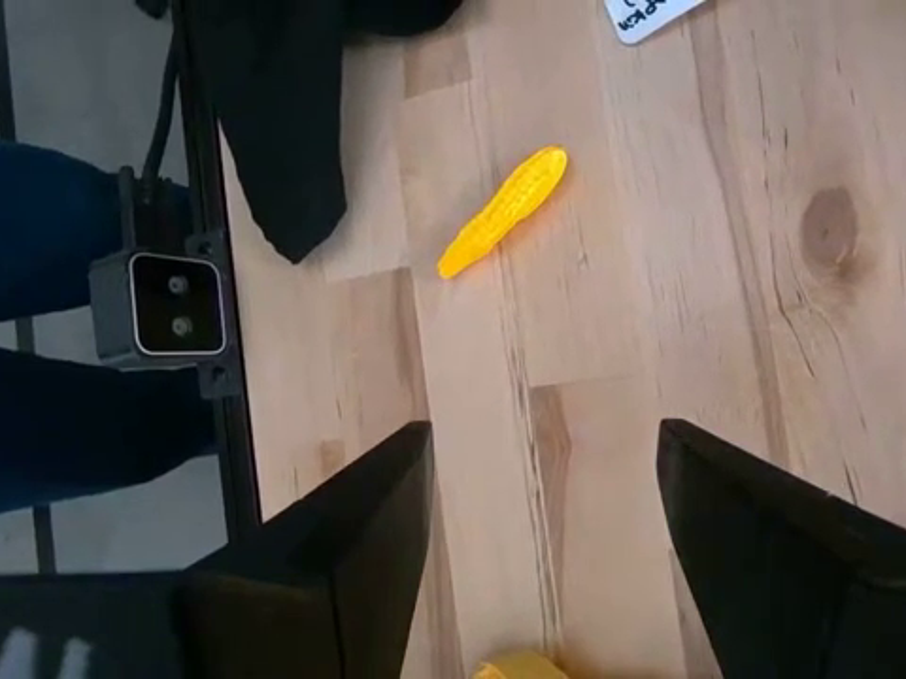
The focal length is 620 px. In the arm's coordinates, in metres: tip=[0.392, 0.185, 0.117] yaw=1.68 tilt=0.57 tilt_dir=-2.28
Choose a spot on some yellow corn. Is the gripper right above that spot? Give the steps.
Yellow corn: pixel (531, 182)
Where the gripper would land: (661, 407)
Error right in the picture ≈ -0.043 m
Error up in the picture ≈ 0.081 m
Picture right, in the arm's axes = (cos(yaw), sin(yaw)) = (cos(1.68), sin(1.68)) = (-0.109, 0.994)
Picture up, in the arm's axes = (-sin(yaw), cos(yaw)) = (-0.994, -0.109)
Move = error right · picture right + error up · picture up = -0.043 · (-0.109, 0.994) + 0.081 · (-0.994, -0.109) = (-0.076, -0.052) m
Goal = tip + move = (0.392, 0.185) + (-0.076, -0.052) = (0.316, 0.133) m
Length of the move = √((-0.076)² + (-0.052)²) = 0.092 m
Lined up (within 0.02 m)? 0.092 ≥ 0.02, so no
